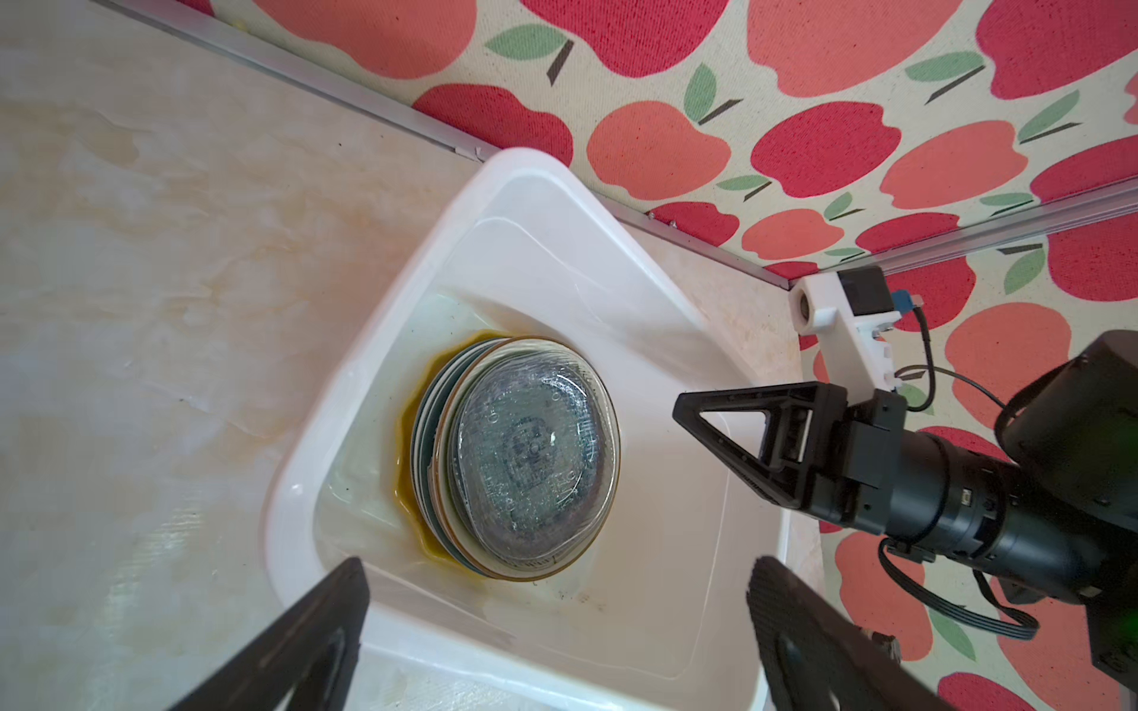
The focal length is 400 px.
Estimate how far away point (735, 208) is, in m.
0.588
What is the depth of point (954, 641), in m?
0.608
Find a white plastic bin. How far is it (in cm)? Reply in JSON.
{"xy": [626, 633], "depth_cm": 34.7}
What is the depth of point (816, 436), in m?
0.186
